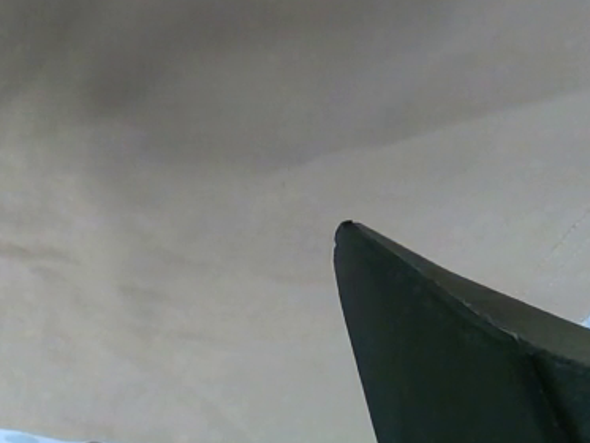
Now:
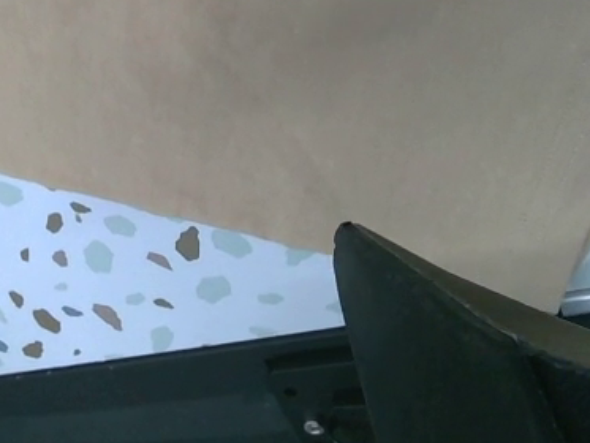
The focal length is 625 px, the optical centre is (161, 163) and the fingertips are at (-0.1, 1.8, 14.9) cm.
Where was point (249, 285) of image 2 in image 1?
out of view
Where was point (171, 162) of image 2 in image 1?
[81, 406]
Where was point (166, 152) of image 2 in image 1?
[76, 401]
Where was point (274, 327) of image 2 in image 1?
out of view
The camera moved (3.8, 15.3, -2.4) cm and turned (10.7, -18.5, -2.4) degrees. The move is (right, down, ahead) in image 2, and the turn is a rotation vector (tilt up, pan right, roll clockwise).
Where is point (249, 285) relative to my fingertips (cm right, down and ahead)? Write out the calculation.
Match in image 1: out of view, so can't triangulate
Estimated depth: about 28.8 cm
Right of the camera = (x - centre x) * depth / focal length = (249 - 161) * 28.8 / 625 = 4.1 cm
Down from the camera = (y - centre y) * depth / focal length = (285 - 163) * 28.8 / 625 = 5.6 cm
From the fingertips = (right, down, depth) - fingertips = (4.1, 5.6, 28.8) - (-0.1, 1.8, 14.9) = (4.2, 3.8, 13.9) cm
If I closed now, would that point be between the fingertips? no
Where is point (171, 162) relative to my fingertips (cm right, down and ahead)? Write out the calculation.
Match in image 1: (81, 406)
Lens distortion: small
With the camera's turn undone = (81, 406) rotated by (-10.7, 18.5, 2.4) degrees = (274, 557)
Disparity in y = 557 - 162 = 395 px
Pixels from centre = 557 - 163 = 394 px
Depth = (focal length * move down - pixels from centre * move ahead) / disparity = (625 * 15.3 - 394 * (-2.4)) / 395 = (9562.5 - (-945.6)) / 395 = 10508.1 / 395 = 26.6 cm
Right of the camera = (x - centre x) * depth / focal length = (171 - 161) * 26.6 / 625 = 0.4 cm
Down from the camera = (y - centre y) * depth / focal length = (162 - 163) * 26.6 / 625 = 0.0 cm
From the fingertips = (right, down, depth) - fingertips = (0.4, 0.0, 26.6) - (-0.1, 1.8, 14.9) = (0.5, -1.8, 11.7) cm
If I closed now, would that point be between the fingertips? no
